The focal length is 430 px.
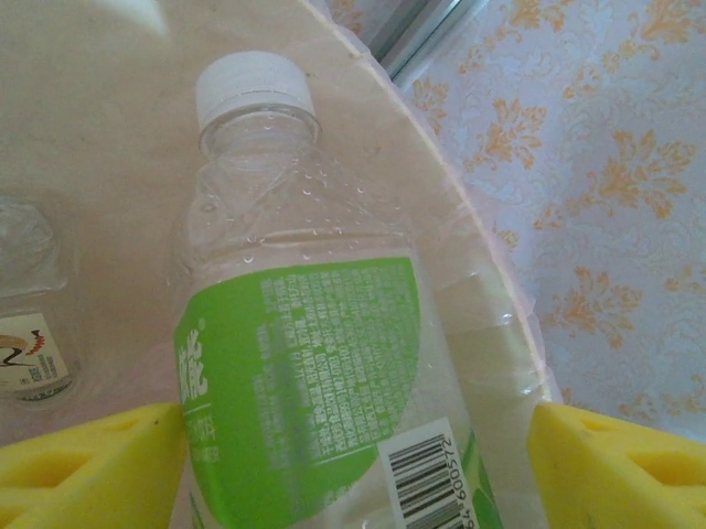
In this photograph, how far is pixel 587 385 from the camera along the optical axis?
0.314 m

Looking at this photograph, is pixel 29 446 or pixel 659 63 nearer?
pixel 29 446

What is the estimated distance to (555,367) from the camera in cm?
33.1

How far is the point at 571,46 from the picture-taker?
0.289 meters

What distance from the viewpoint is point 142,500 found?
0.075 m

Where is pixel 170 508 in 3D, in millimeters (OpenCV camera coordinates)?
(-38, 50, 87)

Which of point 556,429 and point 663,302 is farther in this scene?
point 663,302

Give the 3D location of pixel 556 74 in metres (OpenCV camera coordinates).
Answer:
(0.140, -0.131, 0.300)

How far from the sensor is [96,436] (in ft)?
0.243

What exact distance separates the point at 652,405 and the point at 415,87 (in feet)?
1.032

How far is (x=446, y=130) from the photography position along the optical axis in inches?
14.95

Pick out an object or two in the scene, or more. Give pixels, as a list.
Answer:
- clear green-labelled bottle [309, 375]

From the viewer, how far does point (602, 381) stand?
0.304 meters

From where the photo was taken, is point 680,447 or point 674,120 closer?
point 680,447

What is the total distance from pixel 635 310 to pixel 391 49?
28.3 centimetres

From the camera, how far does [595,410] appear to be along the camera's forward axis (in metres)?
0.311

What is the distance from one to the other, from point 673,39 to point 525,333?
245 mm

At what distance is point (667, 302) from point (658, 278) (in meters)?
0.016
